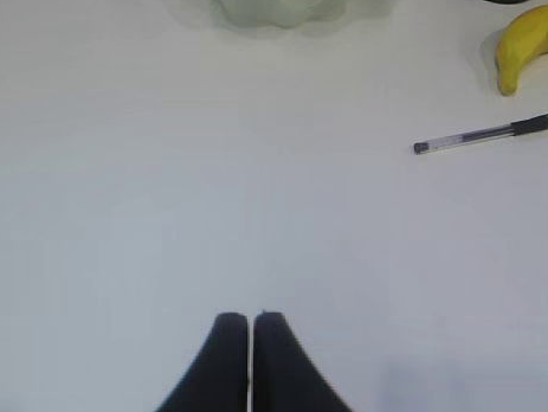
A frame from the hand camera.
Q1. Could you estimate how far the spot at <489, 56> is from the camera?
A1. 53.8 centimetres

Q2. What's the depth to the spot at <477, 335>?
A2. 36.9 centimetres

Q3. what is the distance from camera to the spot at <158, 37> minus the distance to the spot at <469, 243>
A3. 11.3 centimetres

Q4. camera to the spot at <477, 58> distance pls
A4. 53.5 centimetres

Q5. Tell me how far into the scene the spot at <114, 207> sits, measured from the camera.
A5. 40.7 centimetres

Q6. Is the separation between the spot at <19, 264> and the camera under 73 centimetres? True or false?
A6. true

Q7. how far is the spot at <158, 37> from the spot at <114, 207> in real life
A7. 19.4 centimetres

